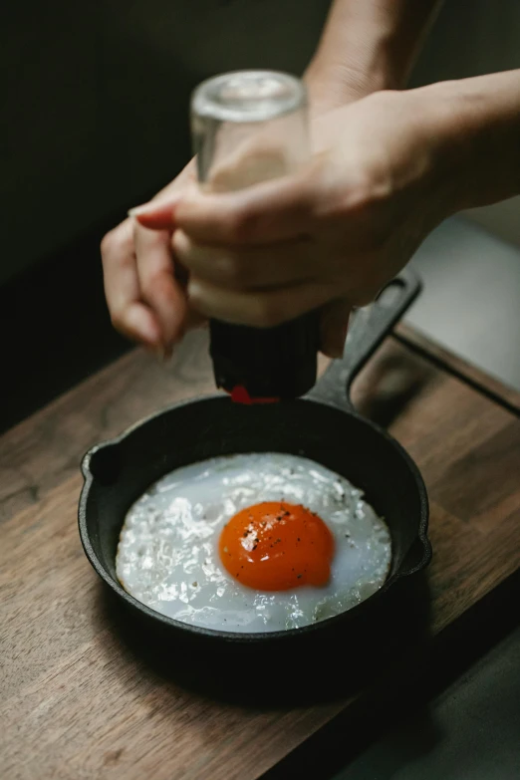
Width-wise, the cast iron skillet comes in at 147 millimetres.
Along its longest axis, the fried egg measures 121 millimetres.
